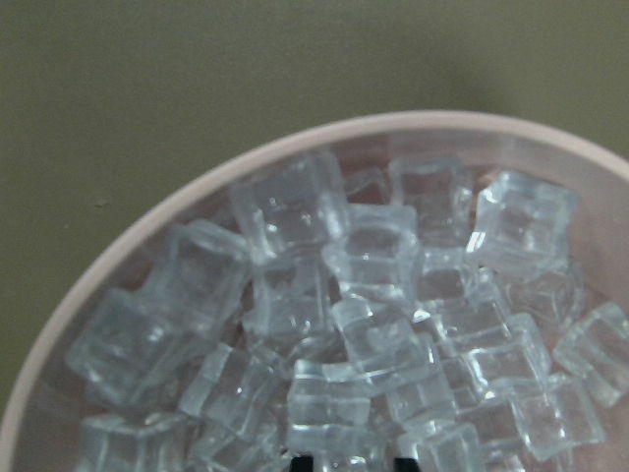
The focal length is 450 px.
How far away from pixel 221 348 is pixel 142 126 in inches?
3.68

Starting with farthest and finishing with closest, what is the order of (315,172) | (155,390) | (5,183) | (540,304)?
1. (5,183)
2. (540,304)
3. (155,390)
4. (315,172)

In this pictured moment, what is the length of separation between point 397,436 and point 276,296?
6.5 centimetres

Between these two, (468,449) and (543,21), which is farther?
(543,21)

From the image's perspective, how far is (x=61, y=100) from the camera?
0.173 meters

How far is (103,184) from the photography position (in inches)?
7.14

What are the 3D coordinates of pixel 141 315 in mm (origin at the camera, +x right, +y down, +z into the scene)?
(-42, 19, 108)

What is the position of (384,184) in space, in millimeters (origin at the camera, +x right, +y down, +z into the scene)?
(20, -14, 130)

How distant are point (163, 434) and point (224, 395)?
21 mm

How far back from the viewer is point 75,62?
17.1 cm

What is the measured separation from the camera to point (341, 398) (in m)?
0.144

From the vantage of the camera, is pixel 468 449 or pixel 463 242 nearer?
pixel 463 242

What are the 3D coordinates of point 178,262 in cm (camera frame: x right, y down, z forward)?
(-3.3, 0.7, 10.9)

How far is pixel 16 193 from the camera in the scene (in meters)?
0.178

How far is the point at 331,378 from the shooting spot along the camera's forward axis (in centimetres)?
14.3

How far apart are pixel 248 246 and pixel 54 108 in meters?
0.114

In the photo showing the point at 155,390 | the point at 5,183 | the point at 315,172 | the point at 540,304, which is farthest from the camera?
the point at 5,183

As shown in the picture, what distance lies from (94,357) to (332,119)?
0.412ft

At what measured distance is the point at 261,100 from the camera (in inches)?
7.18

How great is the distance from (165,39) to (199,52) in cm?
1.3

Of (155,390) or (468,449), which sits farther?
(468,449)

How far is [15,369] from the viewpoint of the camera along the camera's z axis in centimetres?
19.2

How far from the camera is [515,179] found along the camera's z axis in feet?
0.403
